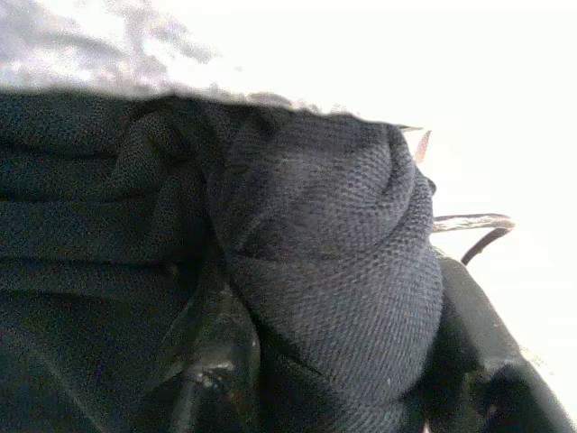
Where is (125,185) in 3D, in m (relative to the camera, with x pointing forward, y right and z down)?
(0.086, -0.039, -0.007)

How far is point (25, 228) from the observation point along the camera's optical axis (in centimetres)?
8.2

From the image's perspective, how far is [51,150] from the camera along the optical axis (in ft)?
0.281

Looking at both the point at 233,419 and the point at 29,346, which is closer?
the point at 233,419

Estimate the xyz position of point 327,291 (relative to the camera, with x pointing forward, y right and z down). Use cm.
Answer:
(5.6, 0.6, 1.2)

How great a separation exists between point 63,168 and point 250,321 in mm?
61

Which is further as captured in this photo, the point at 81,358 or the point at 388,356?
the point at 81,358

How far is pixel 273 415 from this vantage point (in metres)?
0.064

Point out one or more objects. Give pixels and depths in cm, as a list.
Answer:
- bunched dark knit garment (334,271): 5.7 cm

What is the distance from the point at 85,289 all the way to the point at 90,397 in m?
0.027

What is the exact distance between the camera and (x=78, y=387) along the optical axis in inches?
3.44

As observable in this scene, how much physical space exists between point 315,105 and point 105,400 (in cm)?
8.5

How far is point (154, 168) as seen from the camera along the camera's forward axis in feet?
0.285

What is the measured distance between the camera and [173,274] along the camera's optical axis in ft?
0.293

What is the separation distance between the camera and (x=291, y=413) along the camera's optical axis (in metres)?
0.061

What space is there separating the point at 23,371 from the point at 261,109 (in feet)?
0.283

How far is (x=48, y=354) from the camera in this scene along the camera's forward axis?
86 millimetres
